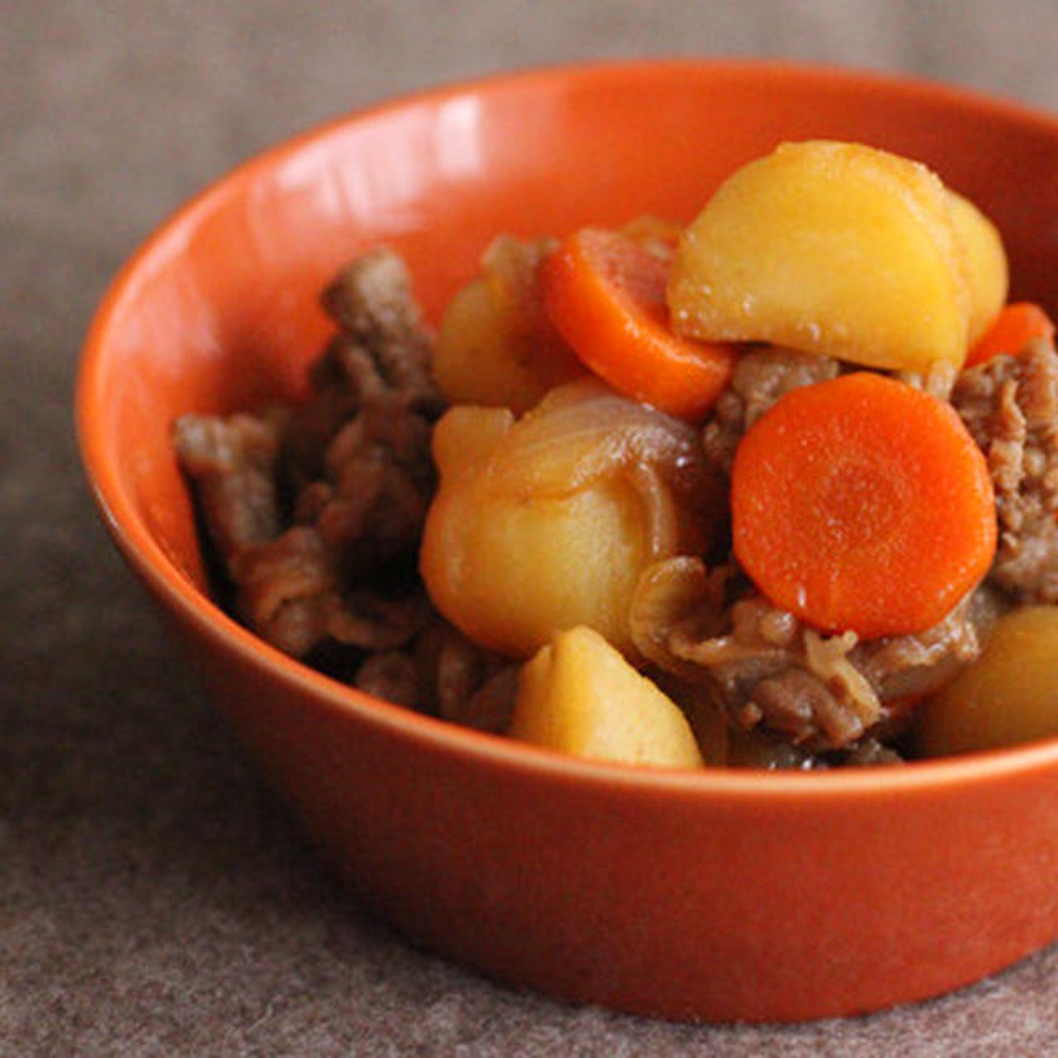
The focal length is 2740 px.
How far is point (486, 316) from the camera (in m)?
0.395
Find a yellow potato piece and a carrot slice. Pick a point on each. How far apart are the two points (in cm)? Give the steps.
Yellow potato piece: at (827, 260), depth ≈ 36.3 cm
Carrot slice: at (863, 505), depth ≈ 35.4 cm
Gap across the image ≈ 3.3 cm
Depth gap = 36.3 − 35.4 = 0.9 cm
Distance = √(gap across the image² + depth gap²) = √(3.3² + 0.9²) = 3.4 cm
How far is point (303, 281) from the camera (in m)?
0.452
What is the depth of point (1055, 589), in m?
0.363
